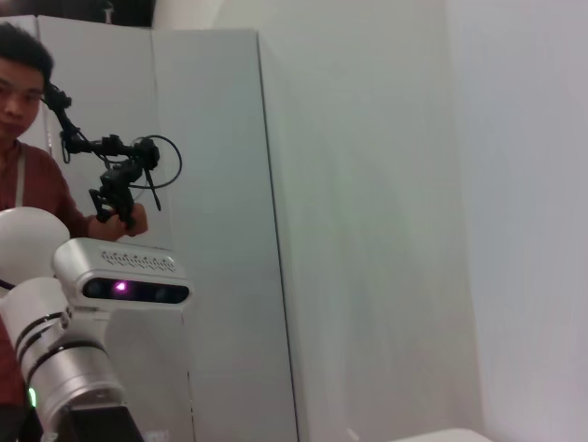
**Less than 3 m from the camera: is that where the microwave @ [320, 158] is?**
I don't see any microwave in this image.

